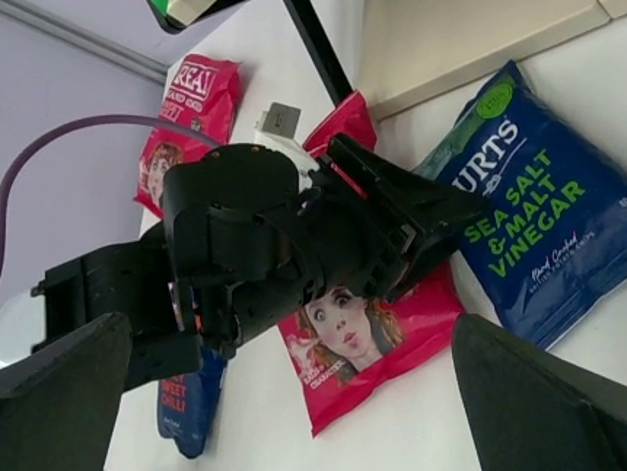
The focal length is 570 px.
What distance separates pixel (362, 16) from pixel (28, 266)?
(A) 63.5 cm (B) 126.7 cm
A
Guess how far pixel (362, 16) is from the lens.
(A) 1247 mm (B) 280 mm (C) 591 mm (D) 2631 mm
C
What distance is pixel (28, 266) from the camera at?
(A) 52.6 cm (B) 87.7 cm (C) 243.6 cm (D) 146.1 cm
B
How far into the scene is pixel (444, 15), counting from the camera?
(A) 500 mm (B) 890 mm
A
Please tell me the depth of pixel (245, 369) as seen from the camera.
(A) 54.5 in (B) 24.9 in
B
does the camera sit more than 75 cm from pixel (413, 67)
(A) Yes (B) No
B
